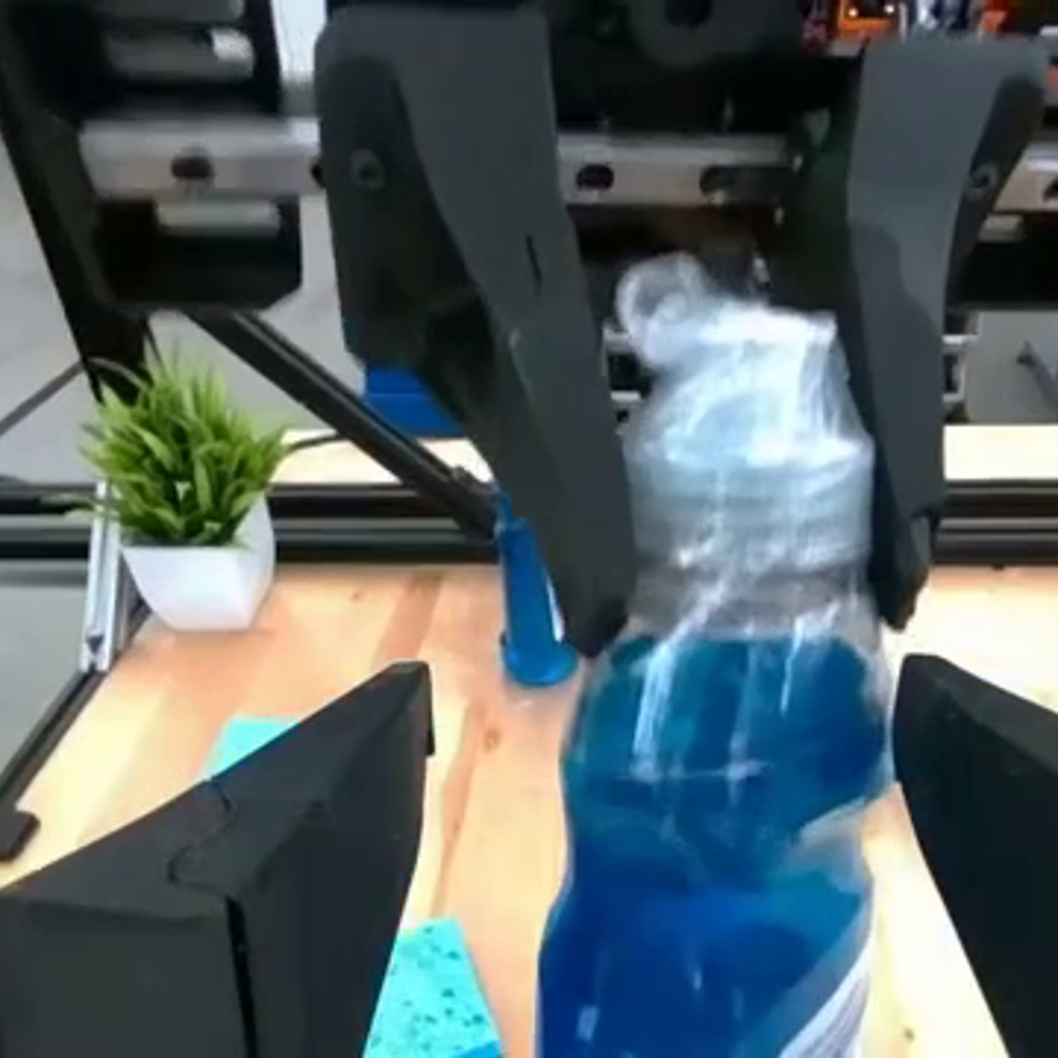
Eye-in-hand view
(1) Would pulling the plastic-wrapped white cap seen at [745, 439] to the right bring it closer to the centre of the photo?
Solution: no
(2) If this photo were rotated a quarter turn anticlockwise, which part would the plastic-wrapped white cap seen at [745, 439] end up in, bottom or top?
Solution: top
